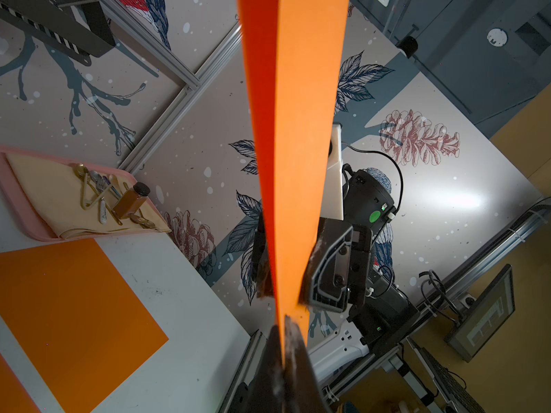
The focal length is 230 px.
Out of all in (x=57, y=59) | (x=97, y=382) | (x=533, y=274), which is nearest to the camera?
(x=97, y=382)

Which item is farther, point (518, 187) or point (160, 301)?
point (518, 187)

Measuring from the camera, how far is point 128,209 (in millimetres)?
683

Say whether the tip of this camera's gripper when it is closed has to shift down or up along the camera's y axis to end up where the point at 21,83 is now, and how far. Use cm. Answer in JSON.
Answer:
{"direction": "up", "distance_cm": 29.6}

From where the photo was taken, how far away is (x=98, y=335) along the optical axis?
446mm

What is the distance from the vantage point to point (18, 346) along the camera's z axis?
359 millimetres

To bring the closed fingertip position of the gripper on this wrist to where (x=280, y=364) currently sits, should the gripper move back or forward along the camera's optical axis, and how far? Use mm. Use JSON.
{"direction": "back", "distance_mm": 23}

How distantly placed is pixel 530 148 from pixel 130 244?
61.09 inches

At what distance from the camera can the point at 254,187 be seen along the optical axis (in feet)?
2.668

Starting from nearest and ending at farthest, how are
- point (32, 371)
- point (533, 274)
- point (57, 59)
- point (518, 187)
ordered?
point (32, 371) → point (57, 59) → point (518, 187) → point (533, 274)

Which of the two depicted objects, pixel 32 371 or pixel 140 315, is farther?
pixel 140 315

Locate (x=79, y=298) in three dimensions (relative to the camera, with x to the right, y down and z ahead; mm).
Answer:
(-380, 167, 467)

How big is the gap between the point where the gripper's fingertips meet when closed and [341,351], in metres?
0.458

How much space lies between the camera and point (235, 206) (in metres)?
0.829

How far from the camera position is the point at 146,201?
826 mm

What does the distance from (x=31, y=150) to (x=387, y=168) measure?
0.996 meters

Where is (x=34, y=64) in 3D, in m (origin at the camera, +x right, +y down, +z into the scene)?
(-0.513, -0.283, 0.505)

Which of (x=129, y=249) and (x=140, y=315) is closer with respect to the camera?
(x=140, y=315)

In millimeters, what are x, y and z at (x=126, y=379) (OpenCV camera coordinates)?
(-267, 292, 431)

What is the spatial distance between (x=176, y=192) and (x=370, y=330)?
0.741 metres

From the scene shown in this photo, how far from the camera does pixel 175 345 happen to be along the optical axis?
1.805 ft

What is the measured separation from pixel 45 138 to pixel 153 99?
30.7 centimetres

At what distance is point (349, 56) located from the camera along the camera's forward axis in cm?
73.4

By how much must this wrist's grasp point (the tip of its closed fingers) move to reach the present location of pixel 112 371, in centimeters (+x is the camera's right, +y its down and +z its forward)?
(-28.9, 22.4, 32.7)

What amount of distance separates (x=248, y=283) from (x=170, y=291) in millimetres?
269

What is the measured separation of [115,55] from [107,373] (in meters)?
0.676

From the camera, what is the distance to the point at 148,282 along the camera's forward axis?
617 mm
